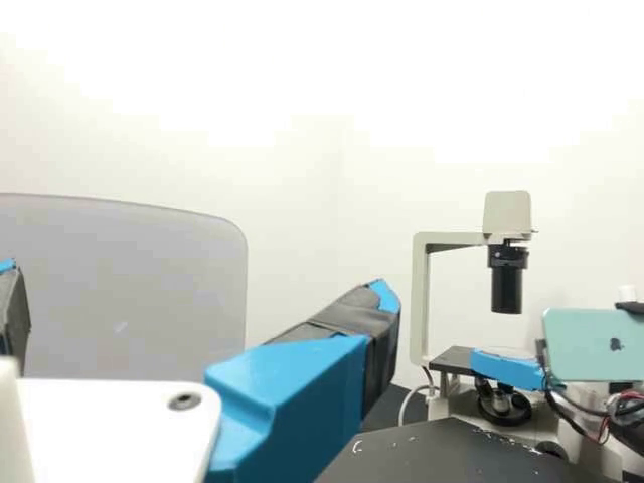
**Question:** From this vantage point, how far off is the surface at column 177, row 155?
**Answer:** 102.6 centimeters from the camera.

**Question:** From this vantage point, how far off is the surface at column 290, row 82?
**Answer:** 123.7 centimeters from the camera.

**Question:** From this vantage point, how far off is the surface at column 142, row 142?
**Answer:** 97.7 centimeters from the camera.

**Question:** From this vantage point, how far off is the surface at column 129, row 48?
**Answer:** 96.9 centimeters from the camera.

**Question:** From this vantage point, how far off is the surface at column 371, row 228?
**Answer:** 122.6 centimeters from the camera.

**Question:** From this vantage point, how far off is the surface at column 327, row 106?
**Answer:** 131.9 centimeters from the camera.

